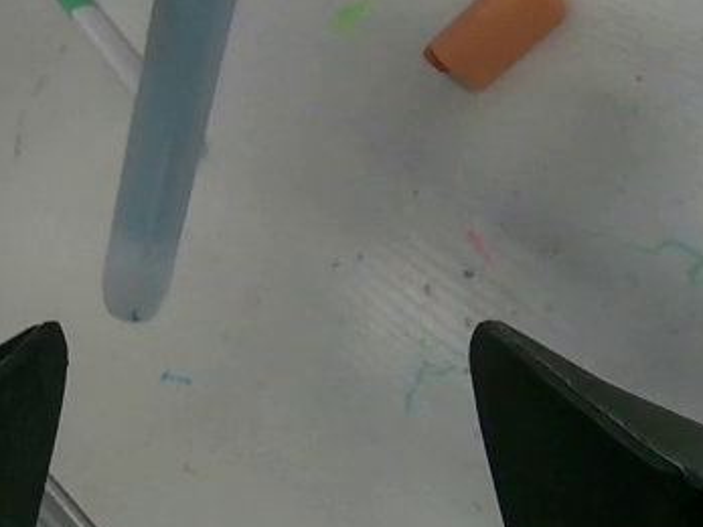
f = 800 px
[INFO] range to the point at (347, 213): 29.2 cm.
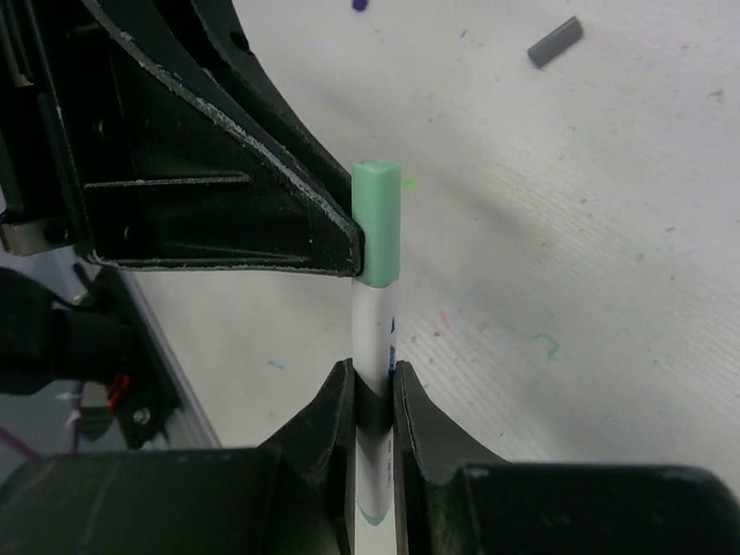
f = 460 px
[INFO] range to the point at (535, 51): 26.7 cm.
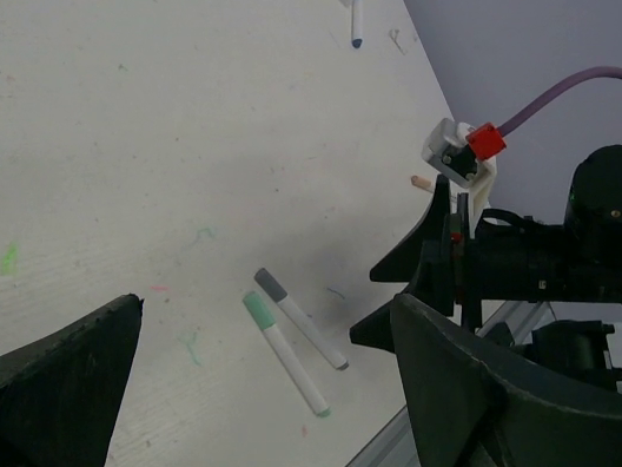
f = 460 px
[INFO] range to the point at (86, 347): 10.3 cm.
